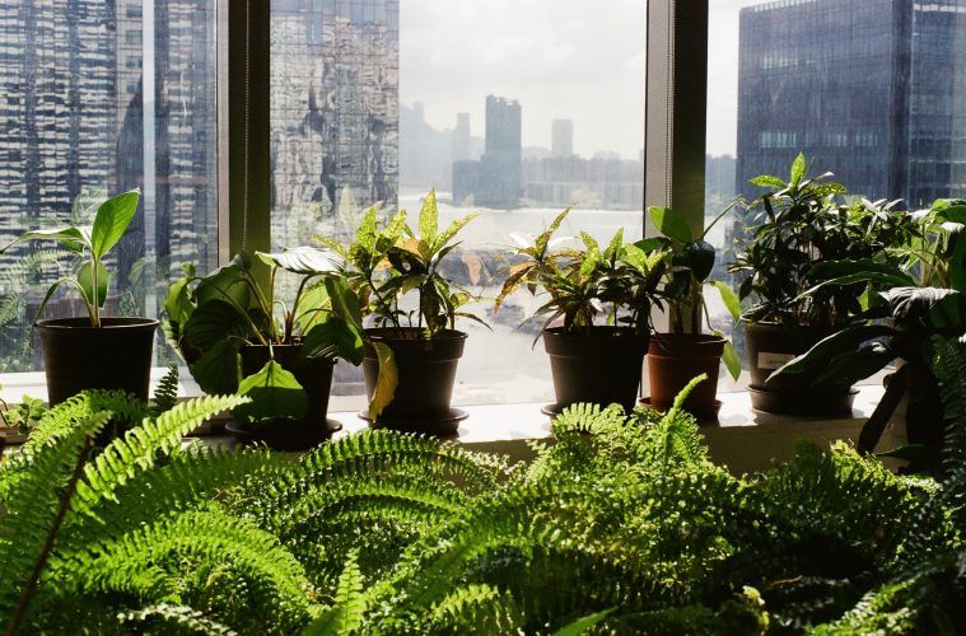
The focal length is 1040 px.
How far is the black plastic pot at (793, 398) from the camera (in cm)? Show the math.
Opposite edges: (749, 391), (855, 391)
Physical size ~ 32.0 cm
Size in pixels = 855 - 749 = 106 px
Distance = focal length * physical size / size in pixels = 1040 * 32.0 / 106 = 314.0 cm
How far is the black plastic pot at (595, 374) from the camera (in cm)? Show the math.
Opposite edges: (544, 349), (647, 349)
Physical size ~ 28.6 cm
Size in pixels = 647 - 544 = 103 px
Distance = focal length * physical size / size in pixels = 1040 * 28.6 / 103 = 288.8 cm
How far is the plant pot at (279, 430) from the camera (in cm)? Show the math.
Opposite edges: (228, 425), (341, 425)
Physical size ~ 28.3 cm
Size in pixels = 341 - 228 = 113 px
Distance = focal length * physical size / size in pixels = 1040 * 28.3 / 113 = 260.5 cm
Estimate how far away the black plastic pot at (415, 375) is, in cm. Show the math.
Opposite edges: (414, 328), (414, 432)
Physical size ~ 28.1 cm
Size in pixels = 432 - 328 = 104 px
Distance = focal length * physical size / size in pixels = 1040 * 28.1 / 104 = 281.0 cm
